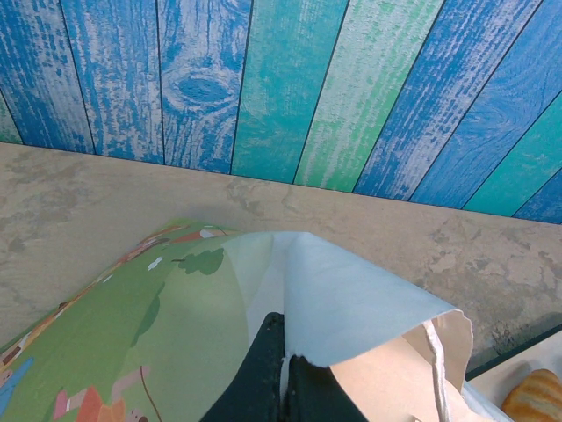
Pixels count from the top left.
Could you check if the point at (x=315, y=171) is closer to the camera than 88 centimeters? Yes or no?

Yes

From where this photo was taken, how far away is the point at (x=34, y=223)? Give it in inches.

14.9 inches

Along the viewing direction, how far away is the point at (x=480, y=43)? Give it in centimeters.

37.2 centimeters

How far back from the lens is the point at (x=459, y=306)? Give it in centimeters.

42.0 centimeters

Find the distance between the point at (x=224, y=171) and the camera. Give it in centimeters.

50.9 centimeters

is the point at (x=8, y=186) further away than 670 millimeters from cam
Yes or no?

No

